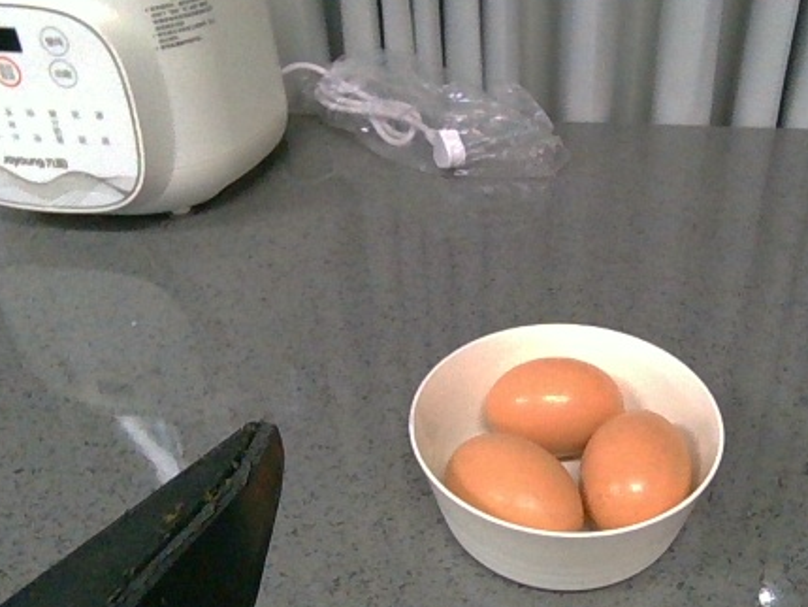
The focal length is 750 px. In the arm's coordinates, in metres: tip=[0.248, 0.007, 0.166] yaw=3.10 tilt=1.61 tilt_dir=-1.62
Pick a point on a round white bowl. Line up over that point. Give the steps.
Round white bowl: pixel (560, 545)
Going straight down, the gripper lands: below the image
Gap right in the image: about 0.004 m
Gap up in the image: about 0.102 m
Image right, in the arm's axes = (cos(yaw), sin(yaw)) = (cos(3.10), sin(3.10)) = (-0.999, 0.042)
Image up, in the arm's axes = (-sin(yaw), cos(yaw)) = (-0.042, -0.999)
Move = gap right * image right + gap up * image up = 0.004 * (-0.999, 0.042) + 0.102 * (-0.042, -0.999) = (-0.008, -0.102) m
Goal = tip + move = (0.248, 0.007) + (-0.008, -0.102) = (0.240, -0.095) m
Length of the move = sqrt((-0.008)^2 + (-0.102)^2) = 0.102 m
Lined up already (within 0.02 m)? 0.102 >= 0.02, so no
